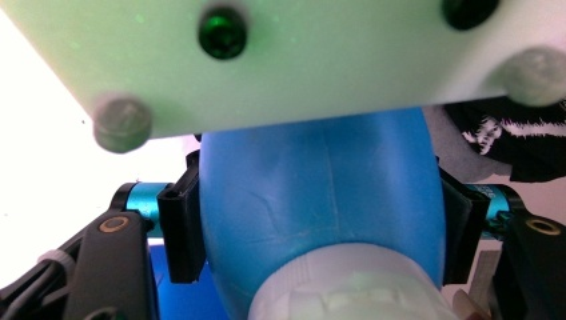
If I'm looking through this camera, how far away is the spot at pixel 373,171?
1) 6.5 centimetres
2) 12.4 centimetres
1
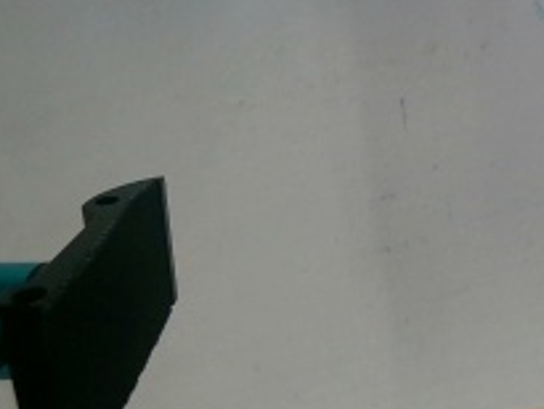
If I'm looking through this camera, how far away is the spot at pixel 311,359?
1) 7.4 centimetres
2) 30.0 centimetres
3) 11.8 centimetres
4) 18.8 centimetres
2
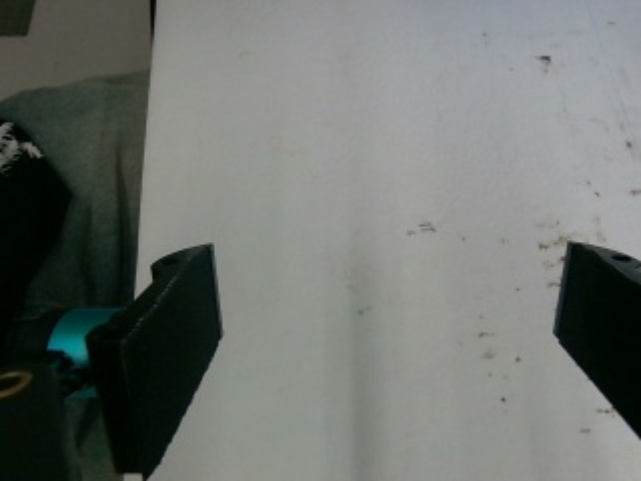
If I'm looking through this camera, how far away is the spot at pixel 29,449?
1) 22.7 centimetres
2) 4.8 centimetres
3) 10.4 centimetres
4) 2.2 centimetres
2
